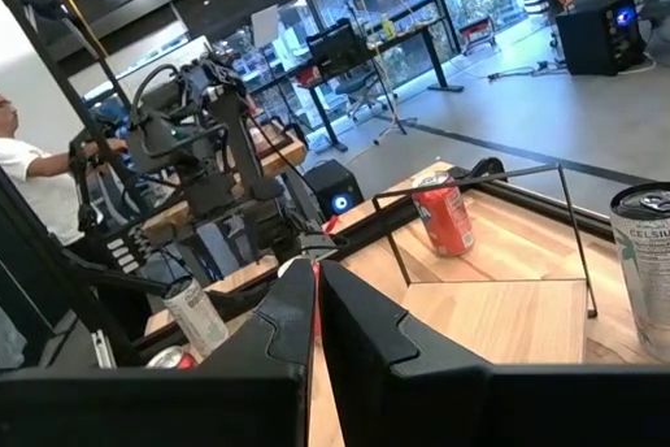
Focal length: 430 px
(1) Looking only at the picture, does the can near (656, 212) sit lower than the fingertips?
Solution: no
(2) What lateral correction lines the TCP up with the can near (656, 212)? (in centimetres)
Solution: right 26.0
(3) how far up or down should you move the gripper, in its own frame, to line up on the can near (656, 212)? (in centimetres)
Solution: down 5.2
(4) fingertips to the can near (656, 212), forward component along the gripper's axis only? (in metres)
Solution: 0.190
